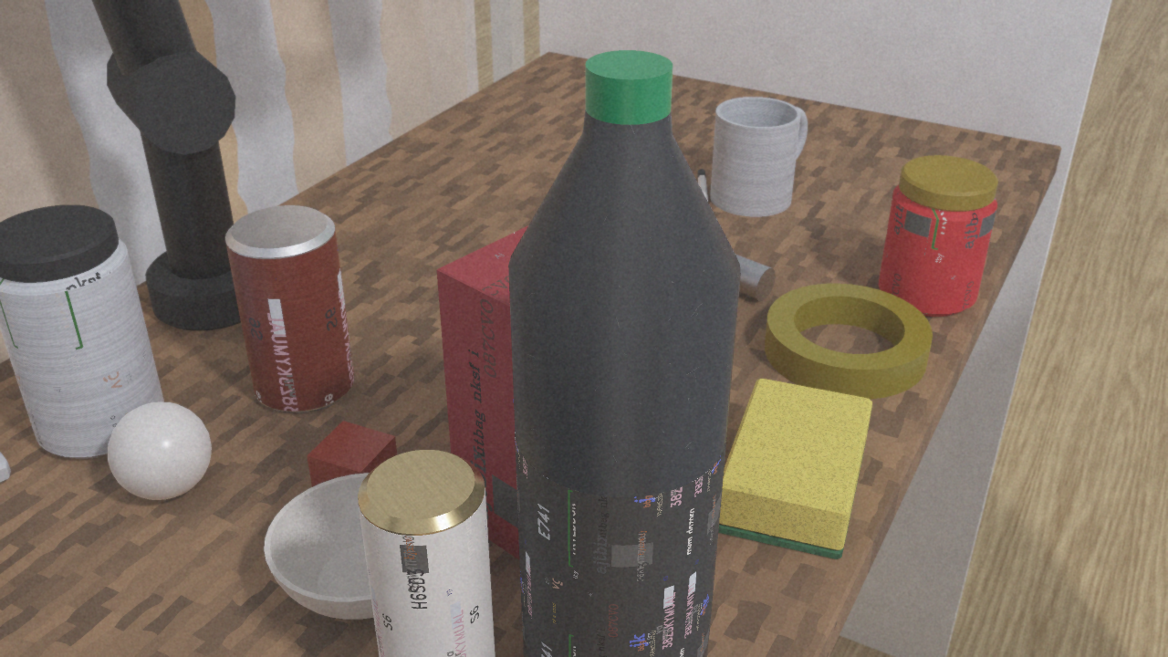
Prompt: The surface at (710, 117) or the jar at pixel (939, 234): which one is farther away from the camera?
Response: surface at (710, 117)

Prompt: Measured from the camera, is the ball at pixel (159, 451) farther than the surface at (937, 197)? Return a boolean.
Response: false

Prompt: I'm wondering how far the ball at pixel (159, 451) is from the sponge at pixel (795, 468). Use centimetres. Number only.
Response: 35.6

